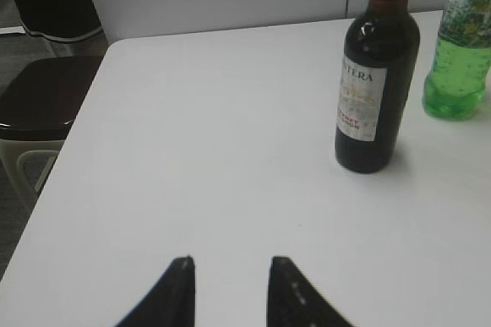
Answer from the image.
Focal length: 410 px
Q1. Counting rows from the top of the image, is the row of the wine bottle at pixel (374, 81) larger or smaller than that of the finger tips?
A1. smaller

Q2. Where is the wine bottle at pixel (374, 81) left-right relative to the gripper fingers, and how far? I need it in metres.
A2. right by 0.131 metres

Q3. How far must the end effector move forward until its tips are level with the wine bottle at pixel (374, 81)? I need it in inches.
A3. 10.9 inches

